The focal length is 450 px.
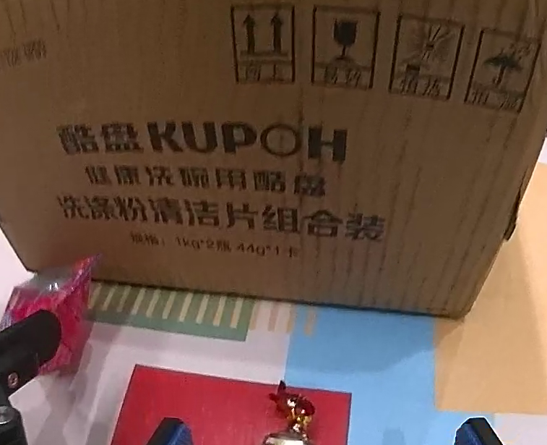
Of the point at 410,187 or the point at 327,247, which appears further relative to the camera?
the point at 327,247

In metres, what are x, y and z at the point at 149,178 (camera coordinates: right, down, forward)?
(-0.045, -0.017, 0.158)

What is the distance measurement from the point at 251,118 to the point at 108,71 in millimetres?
48

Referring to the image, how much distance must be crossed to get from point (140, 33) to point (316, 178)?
72 millimetres

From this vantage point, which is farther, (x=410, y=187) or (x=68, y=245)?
(x=68, y=245)

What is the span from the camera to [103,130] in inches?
5.70

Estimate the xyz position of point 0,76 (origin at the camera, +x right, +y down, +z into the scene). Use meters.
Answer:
(-0.098, -0.056, 0.133)

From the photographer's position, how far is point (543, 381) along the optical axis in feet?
0.53

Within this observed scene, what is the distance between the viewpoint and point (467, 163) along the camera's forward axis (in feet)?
0.42

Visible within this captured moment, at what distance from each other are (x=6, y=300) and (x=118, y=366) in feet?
0.30

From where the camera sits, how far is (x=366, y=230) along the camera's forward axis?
0.16 metres

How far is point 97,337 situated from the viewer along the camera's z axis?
198mm

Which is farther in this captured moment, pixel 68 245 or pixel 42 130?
pixel 68 245

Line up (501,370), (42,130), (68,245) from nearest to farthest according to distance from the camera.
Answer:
(42,130) → (501,370) → (68,245)

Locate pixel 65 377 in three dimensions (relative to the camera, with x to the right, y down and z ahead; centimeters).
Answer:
(-9.9, 6.7, 18.3)

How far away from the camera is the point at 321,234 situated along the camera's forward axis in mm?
163

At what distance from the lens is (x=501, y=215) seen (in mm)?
138

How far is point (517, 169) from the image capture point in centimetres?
12.4

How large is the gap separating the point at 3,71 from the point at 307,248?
134 mm

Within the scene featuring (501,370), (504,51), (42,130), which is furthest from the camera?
(501,370)

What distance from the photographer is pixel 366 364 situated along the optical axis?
17.8cm

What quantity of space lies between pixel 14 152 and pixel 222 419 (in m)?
0.14

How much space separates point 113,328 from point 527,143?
189 mm
